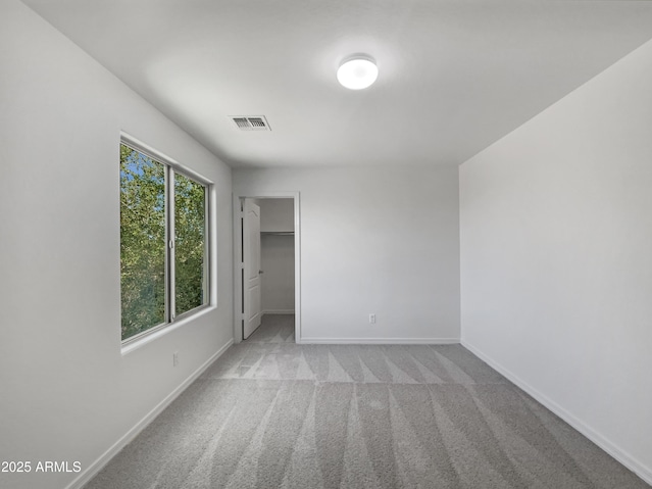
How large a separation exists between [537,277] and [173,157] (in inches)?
136

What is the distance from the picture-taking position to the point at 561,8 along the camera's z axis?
1.48 m

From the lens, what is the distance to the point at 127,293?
2.27 m

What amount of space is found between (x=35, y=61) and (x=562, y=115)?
343 cm

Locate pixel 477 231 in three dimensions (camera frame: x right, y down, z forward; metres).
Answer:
(1.92, -0.17, 3.84)

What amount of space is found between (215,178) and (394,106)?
7.75 feet

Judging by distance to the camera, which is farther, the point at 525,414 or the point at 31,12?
the point at 525,414

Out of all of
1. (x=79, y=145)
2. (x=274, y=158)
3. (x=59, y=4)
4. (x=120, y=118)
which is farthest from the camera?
(x=274, y=158)

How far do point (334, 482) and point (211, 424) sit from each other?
1.10 m

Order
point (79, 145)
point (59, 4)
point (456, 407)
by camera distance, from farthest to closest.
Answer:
point (456, 407), point (79, 145), point (59, 4)

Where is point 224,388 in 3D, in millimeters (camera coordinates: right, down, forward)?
(-978, 1391, 2927)

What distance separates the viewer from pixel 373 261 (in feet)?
14.3

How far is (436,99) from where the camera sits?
2.37 metres

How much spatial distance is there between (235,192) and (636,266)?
4.22 m

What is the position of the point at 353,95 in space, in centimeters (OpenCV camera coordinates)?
(21, -113, 230)

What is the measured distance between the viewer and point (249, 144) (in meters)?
3.38

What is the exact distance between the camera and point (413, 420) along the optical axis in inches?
93.9

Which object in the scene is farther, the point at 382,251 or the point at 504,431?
the point at 382,251

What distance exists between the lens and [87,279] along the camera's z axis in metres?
1.80

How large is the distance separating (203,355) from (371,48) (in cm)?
331

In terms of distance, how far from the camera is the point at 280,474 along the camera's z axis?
5.95 feet

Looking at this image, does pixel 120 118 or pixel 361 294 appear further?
pixel 361 294

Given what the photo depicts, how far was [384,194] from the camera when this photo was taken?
4.35 meters
